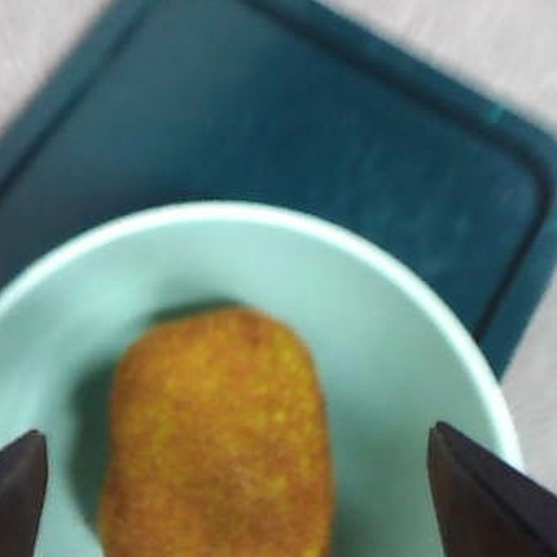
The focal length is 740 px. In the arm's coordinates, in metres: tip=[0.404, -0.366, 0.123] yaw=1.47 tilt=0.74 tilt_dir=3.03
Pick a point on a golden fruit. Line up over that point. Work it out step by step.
Golden fruit: pixel (220, 460)
Where the gripper would land: (244, 475)
Offset right in the picture ≈ -0.005 m
Offset up in the picture ≈ 0.003 m
Picture right, in the arm's axes = (cos(yaw), sin(yaw)) = (cos(1.47), sin(1.47)) = (0.101, 0.995)
Picture up, in the arm's axes = (-sin(yaw), cos(yaw)) = (-0.995, 0.101)
Move = offset right × picture right + offset up × picture up = -0.005 × (0.101, 0.995) + 0.003 × (-0.995, 0.101) = (-0.003, -0.005) m
Goal = tip + move = (0.404, -0.366) + (-0.003, -0.005) = (0.401, -0.371) m
Distance to move = √((-0.003)² + (-0.005)²) = 0.006 m
Already lined up (within 0.02 m)? 0.006 < 0.02, so yes
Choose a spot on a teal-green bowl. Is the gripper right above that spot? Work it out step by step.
Teal-green bowl: pixel (22, 342)
Where the gripper would land: (244, 475)
Offset right in the picture ≈ -0.050 m
Offset up in the picture ≈ 0.029 m
Picture right, in the arm's axes = (cos(yaw), sin(yaw)) = (cos(1.47), sin(1.47)) = (0.101, 0.995)
Picture up, in the arm's axes = (-sin(yaw), cos(yaw)) = (-0.995, 0.101)
Move = offset right × picture right + offset up × picture up = -0.050 × (0.101, 0.995) + 0.029 × (-0.995, 0.101) = (-0.034, -0.047) m
Goal = tip + move = (0.404, -0.366) + (-0.034, -0.047) = (0.370, -0.413) m
Distance to move = √((-0.034)² + (-0.047)²) = 0.058 m
Lined up (within 0.02 m)? 0.058 ≥ 0.02, so no
